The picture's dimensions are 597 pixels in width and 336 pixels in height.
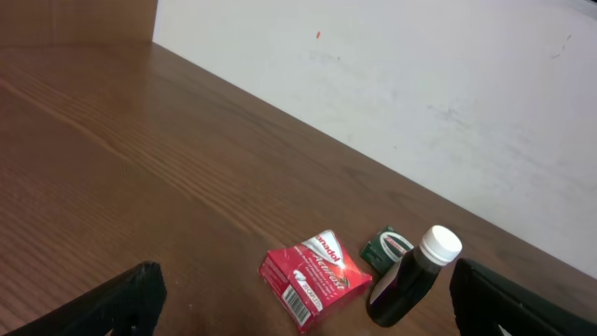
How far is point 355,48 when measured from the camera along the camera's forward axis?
0.553 meters

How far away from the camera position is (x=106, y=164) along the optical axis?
337 mm

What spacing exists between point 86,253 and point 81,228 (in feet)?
0.093

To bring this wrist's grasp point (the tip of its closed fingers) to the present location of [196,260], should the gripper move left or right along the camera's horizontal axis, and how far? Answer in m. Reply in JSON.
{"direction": "left", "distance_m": 0.096}

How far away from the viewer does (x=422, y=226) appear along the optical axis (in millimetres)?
486

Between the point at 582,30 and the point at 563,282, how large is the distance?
0.403m

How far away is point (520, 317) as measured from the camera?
0.066 meters

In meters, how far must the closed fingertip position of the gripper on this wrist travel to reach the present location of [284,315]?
0.199

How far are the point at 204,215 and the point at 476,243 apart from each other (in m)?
0.444

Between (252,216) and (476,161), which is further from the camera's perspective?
(476,161)

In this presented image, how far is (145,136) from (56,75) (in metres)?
0.188

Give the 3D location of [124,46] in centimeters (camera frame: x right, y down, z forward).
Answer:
(-36.8, -25.7, 62.7)

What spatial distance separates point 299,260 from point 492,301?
0.705 ft

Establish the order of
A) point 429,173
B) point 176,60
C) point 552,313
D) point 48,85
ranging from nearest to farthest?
1. point 552,313
2. point 48,85
3. point 429,173
4. point 176,60

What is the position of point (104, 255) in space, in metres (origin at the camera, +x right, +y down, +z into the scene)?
(-0.165, 0.072, 0.251)

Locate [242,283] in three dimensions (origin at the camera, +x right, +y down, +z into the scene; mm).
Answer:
(-54, 106, 280)

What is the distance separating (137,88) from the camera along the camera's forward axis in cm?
50.4

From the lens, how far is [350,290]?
27.4 centimetres

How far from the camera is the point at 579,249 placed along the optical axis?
21.73 inches

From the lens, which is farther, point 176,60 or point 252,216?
point 176,60

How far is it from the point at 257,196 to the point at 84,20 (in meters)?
0.483

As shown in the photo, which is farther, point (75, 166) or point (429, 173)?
point (429, 173)

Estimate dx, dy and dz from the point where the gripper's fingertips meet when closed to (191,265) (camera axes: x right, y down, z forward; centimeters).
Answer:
(-9.8, 5.4, 17.9)

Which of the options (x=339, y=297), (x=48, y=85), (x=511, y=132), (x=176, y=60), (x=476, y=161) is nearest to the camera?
(x=339, y=297)

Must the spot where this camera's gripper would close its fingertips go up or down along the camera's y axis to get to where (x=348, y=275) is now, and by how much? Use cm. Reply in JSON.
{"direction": "down", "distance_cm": 6.8}

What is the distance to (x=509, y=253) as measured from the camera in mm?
522

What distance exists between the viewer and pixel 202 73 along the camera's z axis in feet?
2.200
